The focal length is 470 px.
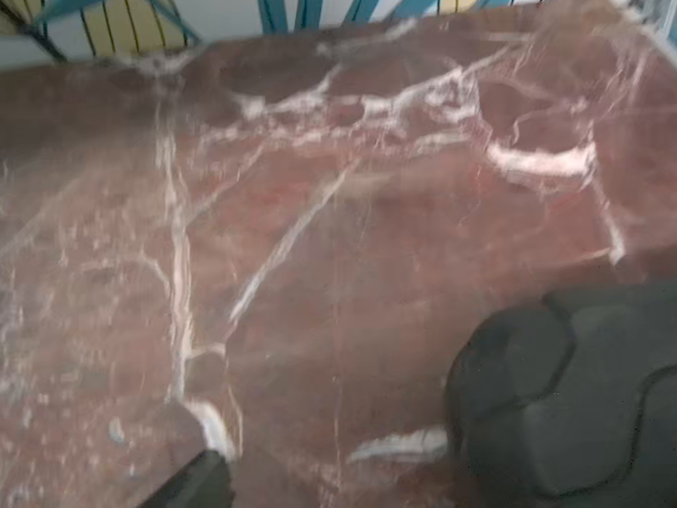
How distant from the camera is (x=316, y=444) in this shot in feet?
0.655

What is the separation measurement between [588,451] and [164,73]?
381 millimetres

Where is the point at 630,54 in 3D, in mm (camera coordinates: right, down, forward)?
(217, -139, 306)

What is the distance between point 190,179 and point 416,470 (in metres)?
0.206

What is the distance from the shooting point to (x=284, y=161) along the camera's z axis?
0.303 m

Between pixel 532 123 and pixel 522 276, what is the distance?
11.4 cm

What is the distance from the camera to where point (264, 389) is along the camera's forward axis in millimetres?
218

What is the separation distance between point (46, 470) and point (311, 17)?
35.0 centimetres

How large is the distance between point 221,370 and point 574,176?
20.2 centimetres

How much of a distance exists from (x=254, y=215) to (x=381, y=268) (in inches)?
3.18

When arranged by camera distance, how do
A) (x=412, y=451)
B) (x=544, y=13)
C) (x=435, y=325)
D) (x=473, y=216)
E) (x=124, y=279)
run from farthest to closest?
(x=544, y=13), (x=124, y=279), (x=473, y=216), (x=435, y=325), (x=412, y=451)

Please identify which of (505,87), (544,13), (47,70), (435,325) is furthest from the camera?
(47,70)

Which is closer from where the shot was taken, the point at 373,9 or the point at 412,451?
the point at 412,451

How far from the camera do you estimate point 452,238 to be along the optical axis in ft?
0.797

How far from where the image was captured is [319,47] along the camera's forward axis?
1.245 ft

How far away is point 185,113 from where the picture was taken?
1.153 ft

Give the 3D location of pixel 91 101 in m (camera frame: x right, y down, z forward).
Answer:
(-0.167, -0.103, 0.380)

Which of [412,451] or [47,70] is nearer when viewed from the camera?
[412,451]

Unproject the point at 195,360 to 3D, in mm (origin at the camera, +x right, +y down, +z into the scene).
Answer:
(-58, 42, 235)

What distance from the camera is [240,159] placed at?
1.023ft

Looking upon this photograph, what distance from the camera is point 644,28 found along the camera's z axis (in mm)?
324

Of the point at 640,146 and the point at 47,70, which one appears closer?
the point at 640,146

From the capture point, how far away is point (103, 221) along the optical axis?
0.987 feet
